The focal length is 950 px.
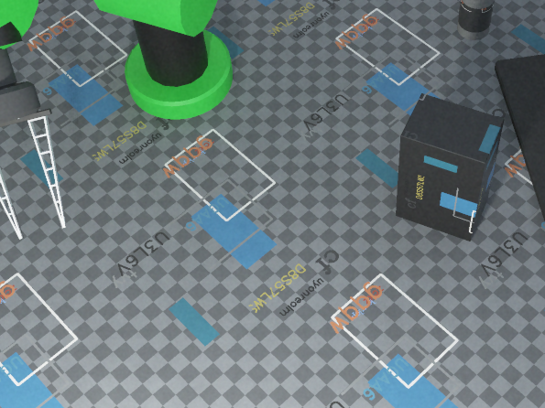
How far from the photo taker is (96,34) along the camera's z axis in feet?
4.442

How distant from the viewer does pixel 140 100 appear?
49.17 inches

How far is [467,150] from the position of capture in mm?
999

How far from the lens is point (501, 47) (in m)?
1.288

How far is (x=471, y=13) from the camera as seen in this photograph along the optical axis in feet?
4.128

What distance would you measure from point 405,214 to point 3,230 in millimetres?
491

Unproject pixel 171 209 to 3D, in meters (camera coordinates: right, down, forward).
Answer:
(-0.124, 0.007, 1.180)

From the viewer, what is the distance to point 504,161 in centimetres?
118.3

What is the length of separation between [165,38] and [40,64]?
248 millimetres

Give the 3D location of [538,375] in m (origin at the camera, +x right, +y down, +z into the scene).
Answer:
(0.290, 0.188, 1.024)

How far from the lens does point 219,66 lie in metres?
1.258

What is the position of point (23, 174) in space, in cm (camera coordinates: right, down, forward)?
(-31.6, -3.8, 122.7)

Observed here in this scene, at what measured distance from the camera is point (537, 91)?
1.226 metres

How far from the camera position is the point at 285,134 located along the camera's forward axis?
1.232 meters
